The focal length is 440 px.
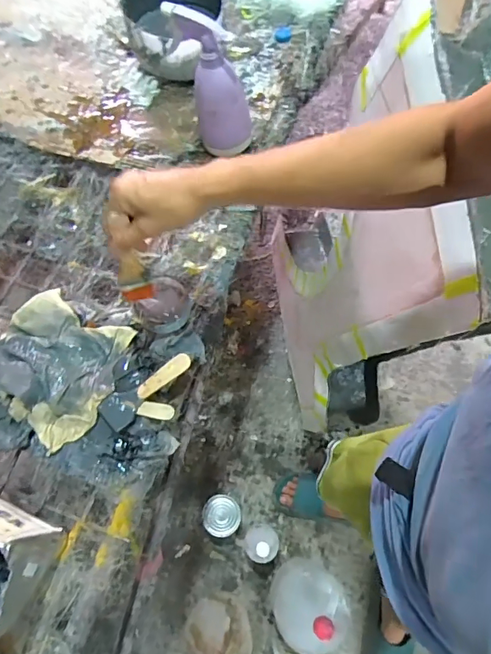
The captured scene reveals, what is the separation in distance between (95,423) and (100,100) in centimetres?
55.7

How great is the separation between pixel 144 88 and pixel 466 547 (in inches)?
31.12

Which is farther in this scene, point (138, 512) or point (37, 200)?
point (37, 200)

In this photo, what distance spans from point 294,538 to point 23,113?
3.751ft

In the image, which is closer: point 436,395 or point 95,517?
point 95,517

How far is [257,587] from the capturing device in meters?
1.15

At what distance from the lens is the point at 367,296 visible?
0.74 m

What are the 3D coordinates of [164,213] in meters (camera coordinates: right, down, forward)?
(-0.076, -0.107, 0.413)

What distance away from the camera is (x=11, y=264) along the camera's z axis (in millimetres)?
652

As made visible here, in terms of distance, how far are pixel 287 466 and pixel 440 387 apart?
531 mm

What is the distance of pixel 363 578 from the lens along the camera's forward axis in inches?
45.23

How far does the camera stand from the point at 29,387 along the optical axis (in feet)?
1.75

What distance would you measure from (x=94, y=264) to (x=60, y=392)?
0.21 m

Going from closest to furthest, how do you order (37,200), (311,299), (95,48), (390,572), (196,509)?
(390,572), (37,200), (95,48), (311,299), (196,509)

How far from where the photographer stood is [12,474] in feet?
1.79

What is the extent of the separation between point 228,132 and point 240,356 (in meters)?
0.78

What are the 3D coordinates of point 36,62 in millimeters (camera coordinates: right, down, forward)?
(-359, -455, 754)

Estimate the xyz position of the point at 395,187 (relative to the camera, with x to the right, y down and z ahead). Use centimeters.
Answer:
(12.5, -11.6, 36.5)

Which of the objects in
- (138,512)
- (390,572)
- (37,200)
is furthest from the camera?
(37,200)

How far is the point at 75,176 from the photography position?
71.0 centimetres

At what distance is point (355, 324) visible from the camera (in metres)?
0.80

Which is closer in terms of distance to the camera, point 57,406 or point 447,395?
point 57,406

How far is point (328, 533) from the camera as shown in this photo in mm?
1202
